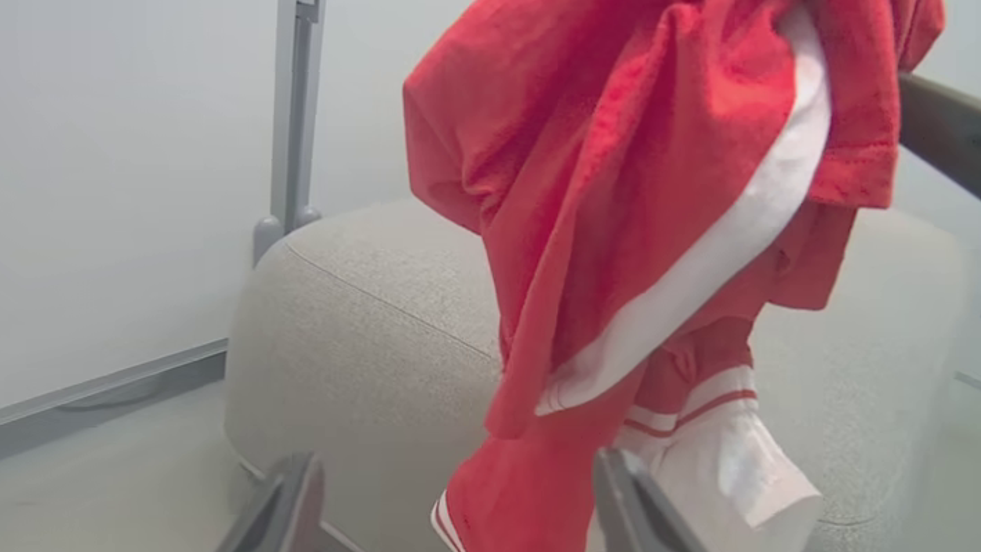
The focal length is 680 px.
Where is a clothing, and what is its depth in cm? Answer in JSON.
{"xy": [651, 97], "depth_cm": 18.2}
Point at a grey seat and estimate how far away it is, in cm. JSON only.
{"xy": [367, 321], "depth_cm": 49.6}
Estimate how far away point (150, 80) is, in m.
0.65
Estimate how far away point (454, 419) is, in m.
0.46
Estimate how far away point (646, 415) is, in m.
0.27
